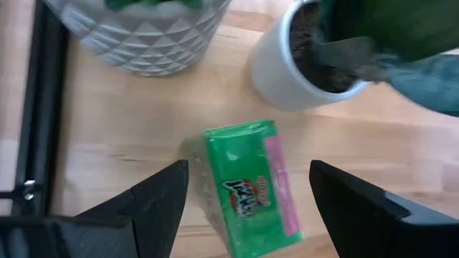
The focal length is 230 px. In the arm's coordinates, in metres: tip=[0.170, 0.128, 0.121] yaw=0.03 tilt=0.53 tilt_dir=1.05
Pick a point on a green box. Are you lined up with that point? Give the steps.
Green box: pixel (250, 190)
Going straight down, the gripper lands at: (242, 169)
Error right in the image ≈ 0.005 m
Error up in the image ≈ -0.011 m
Image right, in the arm's axes = (cos(yaw), sin(yaw)) = (cos(0.03), sin(0.03)) = (1.000, 0.030)
Image up, in the arm's axes = (-sin(yaw), cos(yaw)) = (-0.030, 1.000)
Move = error right × image right + error up × image up = 0.005 × (1.000, 0.030) + (-0.011) × (-0.030, 1.000) = (0.005, -0.011) m
Goal = tip + move = (0.170, 0.128) + (0.005, -0.011) = (0.175, 0.117) m
Distance to move = √(0.005² + (-0.011)²) = 0.012 m
Lined up (within 0.02 m)? 0.012 < 0.02, so yes
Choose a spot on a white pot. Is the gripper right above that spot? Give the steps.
White pot: pixel (301, 68)
Going straight down, the gripper lands at: (242, 169)
Error right in the image ≈ 0.072 m
Error up in the image ≈ 0.081 m
Image right, in the arm's axes = (cos(yaw), sin(yaw)) = (cos(0.03), sin(0.03)) = (1.000, 0.030)
Image up, in the arm's axes = (-sin(yaw), cos(yaw)) = (-0.030, 1.000)
Move = error right × image right + error up × image up = 0.072 × (1.000, 0.030) + 0.081 × (-0.030, 1.000) = (0.070, 0.083) m
Goal = tip + move = (0.170, 0.128) + (0.070, 0.083) = (0.240, 0.211) m
Distance to move = √(0.070² + 0.083²) = 0.109 m
Lined up (within 0.02 m)? 0.109 ≥ 0.02, so no
